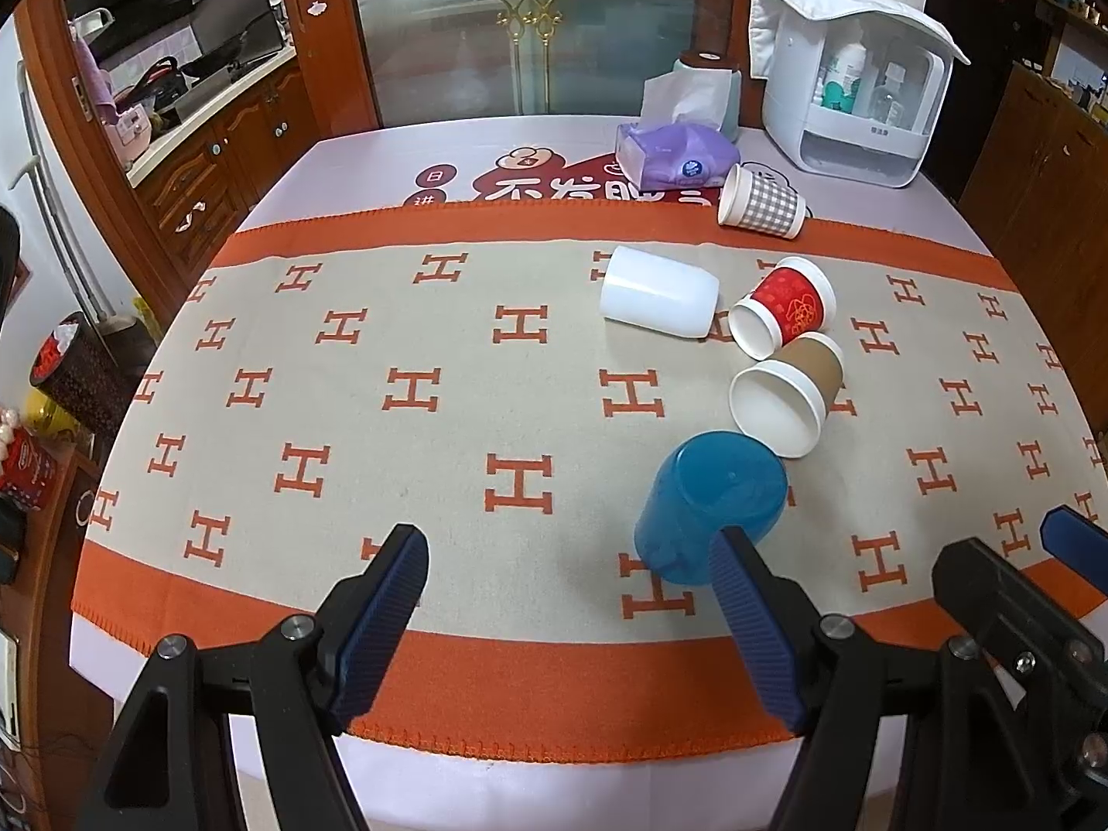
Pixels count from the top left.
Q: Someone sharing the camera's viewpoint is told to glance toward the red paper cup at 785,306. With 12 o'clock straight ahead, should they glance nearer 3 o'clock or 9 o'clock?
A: 3 o'clock
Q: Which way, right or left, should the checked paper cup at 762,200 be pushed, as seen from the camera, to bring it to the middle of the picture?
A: left
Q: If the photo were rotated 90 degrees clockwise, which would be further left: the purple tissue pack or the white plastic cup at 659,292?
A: the white plastic cup
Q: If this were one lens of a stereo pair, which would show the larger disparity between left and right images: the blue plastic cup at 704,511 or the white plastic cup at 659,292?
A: the blue plastic cup
